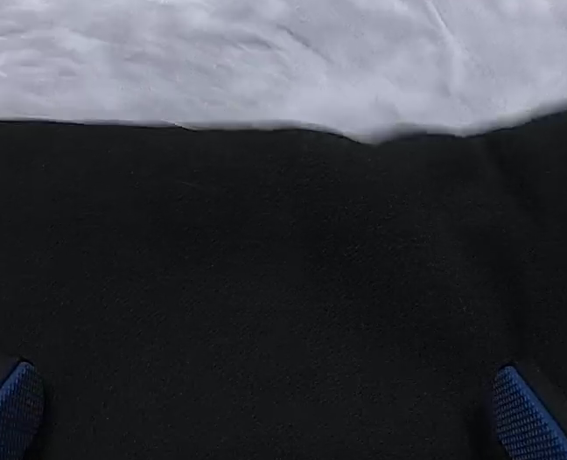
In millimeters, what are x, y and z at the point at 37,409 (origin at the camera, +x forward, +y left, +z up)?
(107, 54, -41)

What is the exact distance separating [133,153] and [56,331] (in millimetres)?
53

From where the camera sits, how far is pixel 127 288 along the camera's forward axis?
0.432 ft

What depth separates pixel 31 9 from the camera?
17.3 cm

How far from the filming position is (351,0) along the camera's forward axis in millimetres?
193

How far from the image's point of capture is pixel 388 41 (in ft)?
0.614

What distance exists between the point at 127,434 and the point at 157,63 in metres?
0.116

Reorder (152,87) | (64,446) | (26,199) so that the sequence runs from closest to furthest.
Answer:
(64,446) < (26,199) < (152,87)

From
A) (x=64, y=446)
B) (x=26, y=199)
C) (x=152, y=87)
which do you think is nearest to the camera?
(x=64, y=446)

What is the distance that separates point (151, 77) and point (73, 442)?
11.4 cm

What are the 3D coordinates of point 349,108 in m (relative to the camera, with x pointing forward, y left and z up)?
(0.173, -0.022, 0.040)

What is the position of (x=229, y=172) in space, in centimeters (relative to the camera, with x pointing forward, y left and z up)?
(14.7, 1.5, 1.6)

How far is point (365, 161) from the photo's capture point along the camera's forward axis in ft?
0.515

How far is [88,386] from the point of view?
0.388 feet

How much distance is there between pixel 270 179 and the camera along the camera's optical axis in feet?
0.487

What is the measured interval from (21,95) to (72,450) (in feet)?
0.370

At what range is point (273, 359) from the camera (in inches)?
5.18

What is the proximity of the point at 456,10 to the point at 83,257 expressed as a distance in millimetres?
170

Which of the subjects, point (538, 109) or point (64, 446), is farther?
point (538, 109)

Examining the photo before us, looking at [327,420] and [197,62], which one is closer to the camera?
[327,420]

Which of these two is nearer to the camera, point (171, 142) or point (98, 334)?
point (98, 334)

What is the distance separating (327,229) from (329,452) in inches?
2.33

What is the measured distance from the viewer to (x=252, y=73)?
0.172 meters
